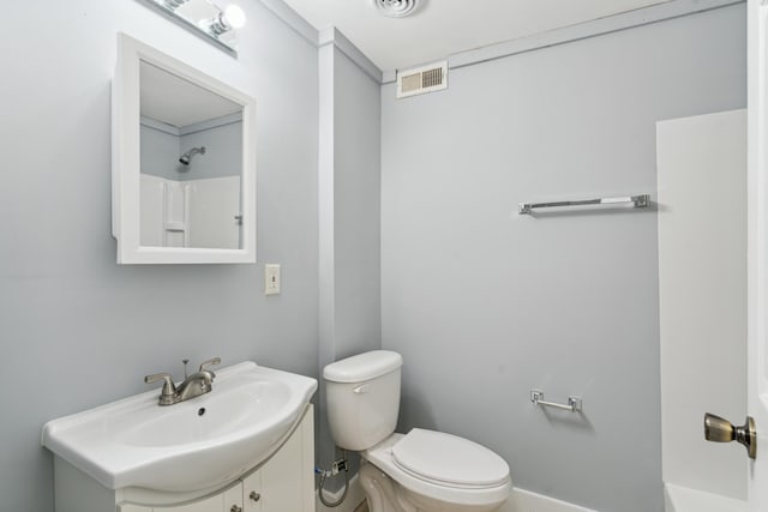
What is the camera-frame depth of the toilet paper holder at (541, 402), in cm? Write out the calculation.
Edges: (530, 397), (582, 405)
Physical size parallel to the image plane ≈ 23.3 cm
Size in pixels = √((582 − 530)² + (405 − 397)²) = 53 px
Focal length ≈ 370 px
Depth = focal length × physical size ÷ size in pixels = 370 × 23.3 ÷ 53 = 162.7 cm
